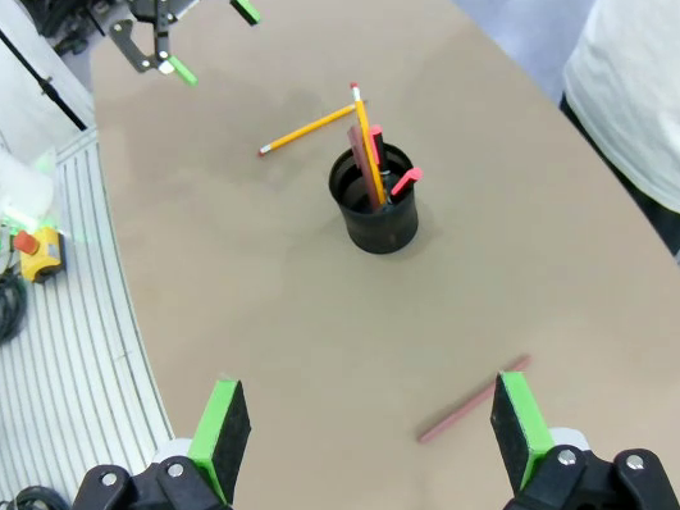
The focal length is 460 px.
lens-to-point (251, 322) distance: 0.515 m
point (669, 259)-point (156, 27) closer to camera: point (156, 27)
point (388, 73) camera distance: 0.612 m
